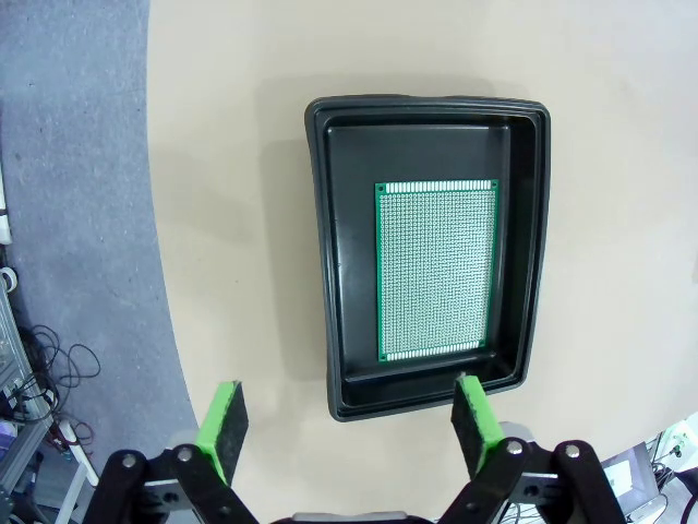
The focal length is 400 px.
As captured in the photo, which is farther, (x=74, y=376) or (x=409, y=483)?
(x=74, y=376)

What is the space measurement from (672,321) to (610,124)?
0.779 feet

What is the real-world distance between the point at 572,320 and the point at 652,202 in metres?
0.127

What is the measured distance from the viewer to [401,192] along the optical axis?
224 millimetres

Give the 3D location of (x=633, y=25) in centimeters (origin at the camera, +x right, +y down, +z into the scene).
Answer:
(22.5, -19.1, 20.6)

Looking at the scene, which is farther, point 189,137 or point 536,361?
point 536,361

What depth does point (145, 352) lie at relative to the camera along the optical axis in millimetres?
1149

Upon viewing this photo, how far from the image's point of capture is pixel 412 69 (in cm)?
20.3

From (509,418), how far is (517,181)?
0.206 meters

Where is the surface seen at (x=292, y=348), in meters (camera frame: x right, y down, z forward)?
(-0.037, 0.053, 0.251)

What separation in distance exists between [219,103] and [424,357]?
208 millimetres

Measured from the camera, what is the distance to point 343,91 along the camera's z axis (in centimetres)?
20.3

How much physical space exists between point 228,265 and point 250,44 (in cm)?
12.8

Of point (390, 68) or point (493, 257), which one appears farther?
point (493, 257)

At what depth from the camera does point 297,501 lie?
11.97 inches

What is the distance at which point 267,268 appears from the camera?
0.755 ft

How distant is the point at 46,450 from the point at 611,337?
2029 millimetres

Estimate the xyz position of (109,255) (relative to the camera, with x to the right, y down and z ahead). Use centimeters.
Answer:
(-71.3, -3.4, 102.1)

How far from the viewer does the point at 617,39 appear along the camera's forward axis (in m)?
0.210

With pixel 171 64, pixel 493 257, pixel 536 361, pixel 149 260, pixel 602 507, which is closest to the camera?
pixel 602 507

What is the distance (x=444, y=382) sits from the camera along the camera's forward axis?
25.7 centimetres

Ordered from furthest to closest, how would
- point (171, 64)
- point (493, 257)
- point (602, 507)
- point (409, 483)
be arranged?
point (409, 483) > point (493, 257) > point (171, 64) > point (602, 507)

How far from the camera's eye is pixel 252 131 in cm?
20.2
